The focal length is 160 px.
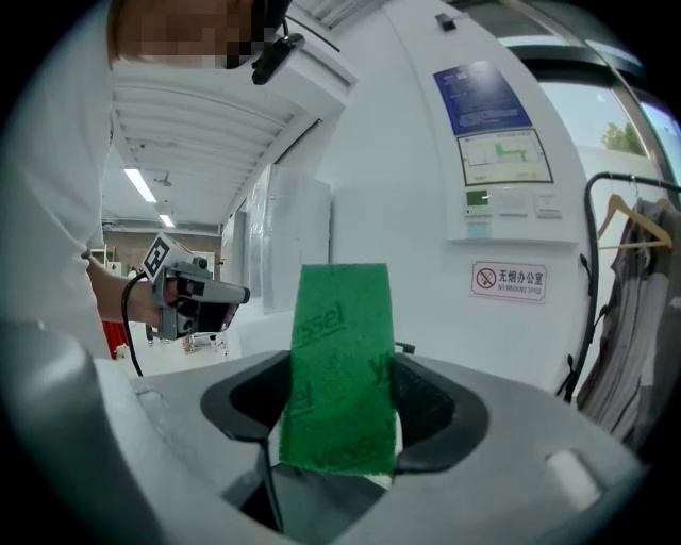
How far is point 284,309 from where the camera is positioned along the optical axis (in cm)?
75.4

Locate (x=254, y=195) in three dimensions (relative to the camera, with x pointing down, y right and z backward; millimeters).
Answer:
(-447, -512, -831)

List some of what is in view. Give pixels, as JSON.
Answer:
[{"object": "white wall", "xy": [512, 281]}]

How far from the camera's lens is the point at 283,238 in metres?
0.737

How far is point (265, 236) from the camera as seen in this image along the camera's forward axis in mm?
682

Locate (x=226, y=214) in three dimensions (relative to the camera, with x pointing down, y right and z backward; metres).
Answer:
(-1.572, -3.210, -3.776)

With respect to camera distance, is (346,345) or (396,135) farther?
(396,135)

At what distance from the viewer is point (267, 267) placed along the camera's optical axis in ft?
2.254

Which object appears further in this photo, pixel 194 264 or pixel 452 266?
pixel 452 266

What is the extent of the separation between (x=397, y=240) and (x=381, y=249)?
0.290 feet

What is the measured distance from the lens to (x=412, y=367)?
7.8 cm

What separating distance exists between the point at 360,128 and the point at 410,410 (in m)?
1.204

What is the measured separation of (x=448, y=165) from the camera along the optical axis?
47.6 centimetres

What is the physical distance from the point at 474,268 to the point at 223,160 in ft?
9.525

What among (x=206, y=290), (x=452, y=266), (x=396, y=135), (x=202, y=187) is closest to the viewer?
(x=206, y=290)

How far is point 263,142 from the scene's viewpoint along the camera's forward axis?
5.035 feet

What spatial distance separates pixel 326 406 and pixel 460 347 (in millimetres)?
630

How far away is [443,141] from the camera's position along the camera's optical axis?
0.474 meters
